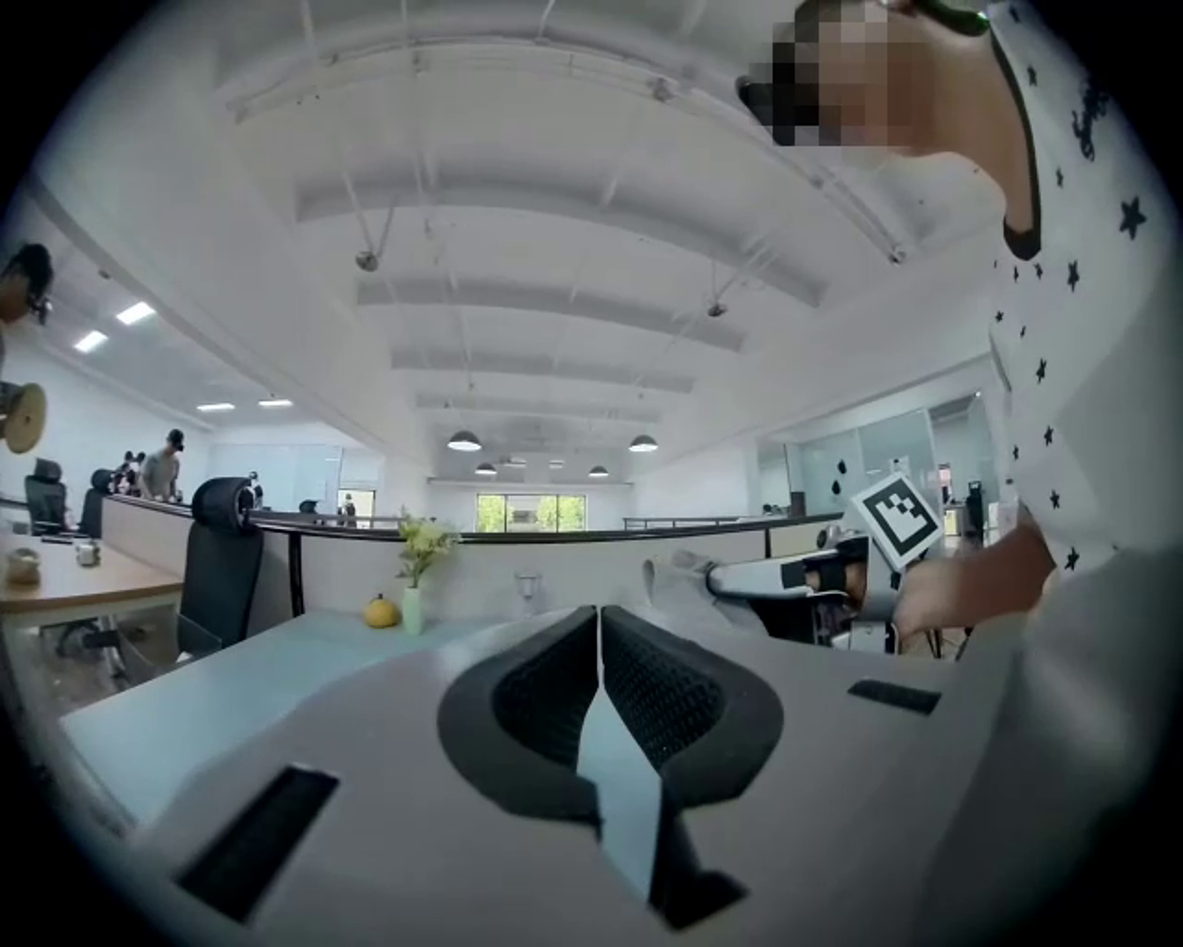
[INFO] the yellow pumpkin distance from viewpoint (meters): 0.605
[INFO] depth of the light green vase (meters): 0.604
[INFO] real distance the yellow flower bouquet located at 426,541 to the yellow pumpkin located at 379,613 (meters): 0.258
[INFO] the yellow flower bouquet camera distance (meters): 0.657
